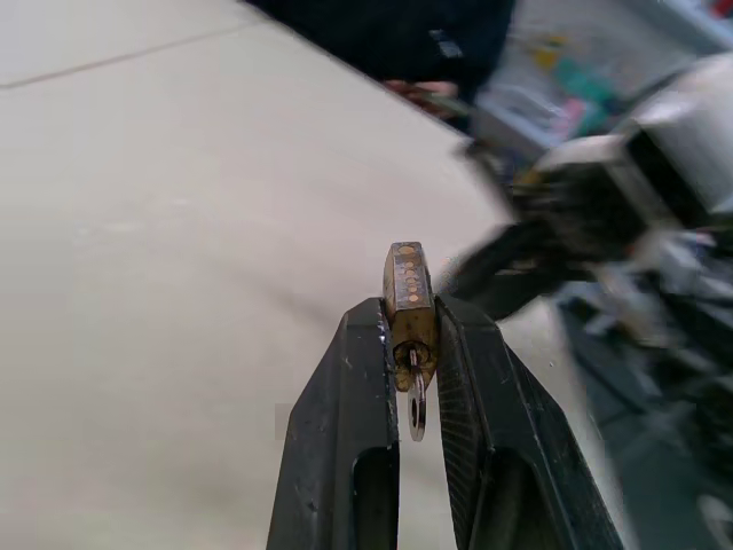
Operator: I need to know which is nearer the camera, the brass padlock at (409, 307) or the spot at pixel (607, 201).
Robot: the brass padlock at (409, 307)
Operator: Tell me the distance between the camera and the spot at pixel (556, 283).
Robot: about 182 mm
Operator: Quick one: how much further out is the spot at pixel (442, 24) than the spot at pixel (363, 422)?
Robot: about 722 mm
Operator: Estimate the distance from the camera to the spot at pixel (504, 385).
Robot: about 67 mm
Operator: Is the gap between the camera and the spot at pixel (550, 210) smaller than 350 mm?
Robot: yes
Operator: Along the viewing direction, how far away is the spot at pixel (340, 356)?
Robot: about 72 mm
